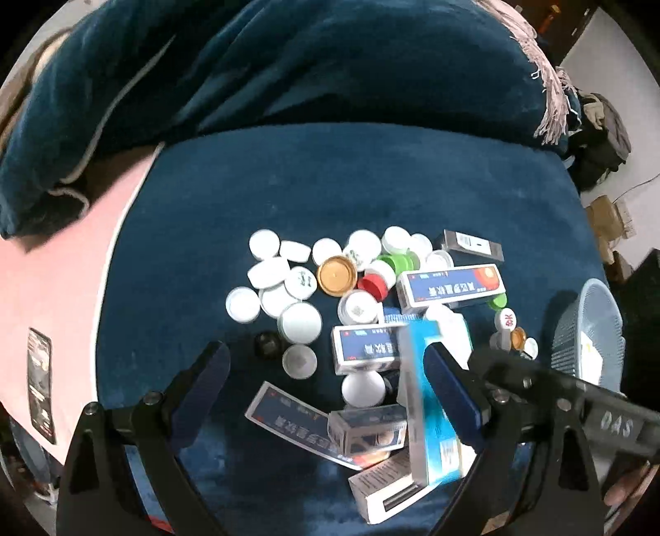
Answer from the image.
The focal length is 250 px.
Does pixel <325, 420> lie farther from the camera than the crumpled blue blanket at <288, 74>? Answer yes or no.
No
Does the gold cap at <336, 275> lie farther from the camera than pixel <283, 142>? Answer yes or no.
No
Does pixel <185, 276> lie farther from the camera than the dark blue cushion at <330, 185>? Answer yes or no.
No
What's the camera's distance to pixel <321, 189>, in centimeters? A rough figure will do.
31 centimeters
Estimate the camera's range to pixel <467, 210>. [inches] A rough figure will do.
13 inches
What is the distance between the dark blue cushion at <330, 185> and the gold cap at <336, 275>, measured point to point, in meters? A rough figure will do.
0.13 meters
